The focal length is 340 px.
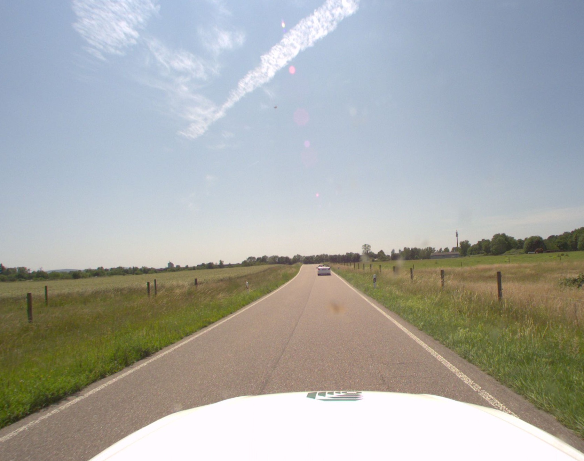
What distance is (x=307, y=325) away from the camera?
28.3 ft

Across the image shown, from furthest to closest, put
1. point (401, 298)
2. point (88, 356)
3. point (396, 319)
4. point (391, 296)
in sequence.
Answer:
point (391, 296) → point (401, 298) → point (396, 319) → point (88, 356)

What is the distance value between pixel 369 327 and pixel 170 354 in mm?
4446

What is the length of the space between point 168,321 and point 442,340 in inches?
328

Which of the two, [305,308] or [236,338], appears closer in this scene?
[236,338]

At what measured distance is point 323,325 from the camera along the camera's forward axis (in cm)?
837

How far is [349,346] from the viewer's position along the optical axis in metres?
6.10

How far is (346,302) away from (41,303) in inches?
905

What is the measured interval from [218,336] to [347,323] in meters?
3.29

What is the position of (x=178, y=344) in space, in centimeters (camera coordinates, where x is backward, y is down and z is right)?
(-782, 260, -255)

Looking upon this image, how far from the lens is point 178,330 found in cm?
895

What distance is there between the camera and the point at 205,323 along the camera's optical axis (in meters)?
10.5

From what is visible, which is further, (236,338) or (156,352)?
(236,338)

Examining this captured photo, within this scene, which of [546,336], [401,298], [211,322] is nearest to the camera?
[546,336]

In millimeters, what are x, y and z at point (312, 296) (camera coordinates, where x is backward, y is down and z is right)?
(-16949, 3354, 1105)

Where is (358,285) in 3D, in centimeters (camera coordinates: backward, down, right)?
(-2213, 368, 452)

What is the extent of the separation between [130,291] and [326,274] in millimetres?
22704

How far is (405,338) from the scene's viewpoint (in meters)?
6.55

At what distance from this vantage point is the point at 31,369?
6.47m

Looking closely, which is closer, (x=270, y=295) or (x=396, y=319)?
(x=396, y=319)

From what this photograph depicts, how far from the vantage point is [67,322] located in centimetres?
1325

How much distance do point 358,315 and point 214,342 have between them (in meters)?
4.31

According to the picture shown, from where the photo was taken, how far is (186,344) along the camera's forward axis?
780 centimetres
